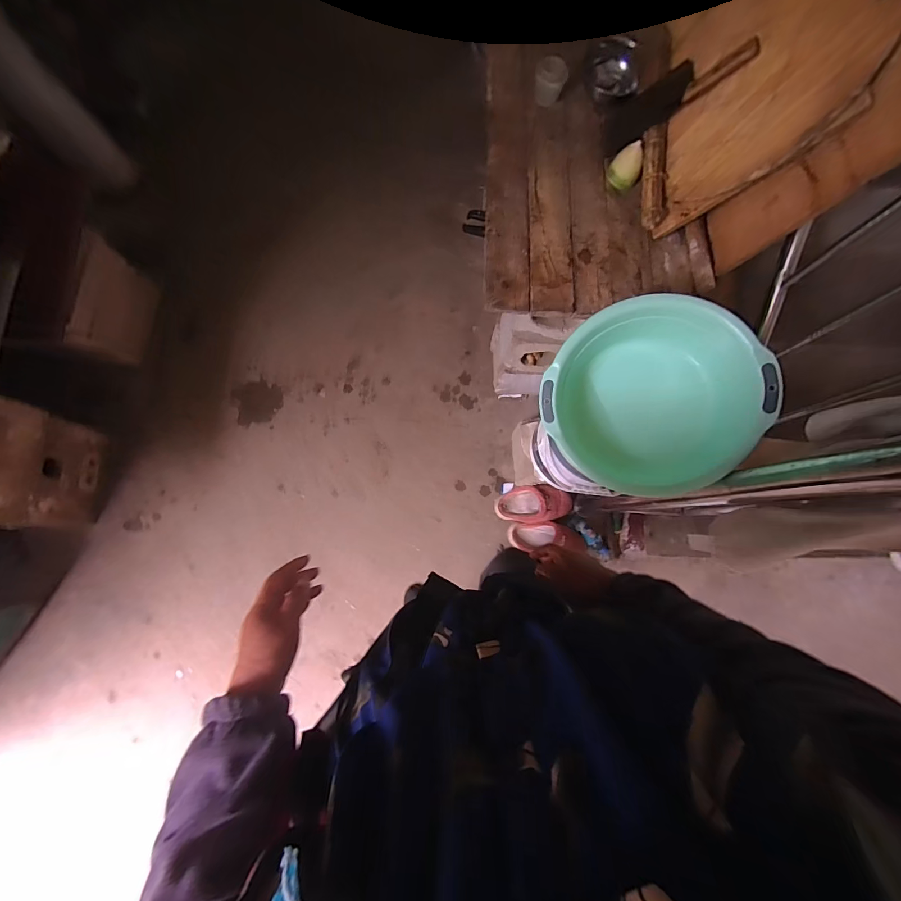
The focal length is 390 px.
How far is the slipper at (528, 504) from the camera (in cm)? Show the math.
Opposite edges: (493, 504), (573, 504)
True span across the line of sight ≈ 26.7 cm
Span in the image = 573 - 493 = 80 px
Distance from the camera = focal length · true span / span in the image = 390 · 26.7 / 80 = 130.2 cm
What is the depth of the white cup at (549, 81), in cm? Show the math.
Opposite edges: (552, 55), (549, 106)
True span across the line of sight ≈ 12.0 cm
Span in the image = √((552 - 549)² + (106 - 55)²) = 51 px
Distance from the camera = focal length · true span / span in the image = 390 · 12.0 / 51 = 91.8 cm
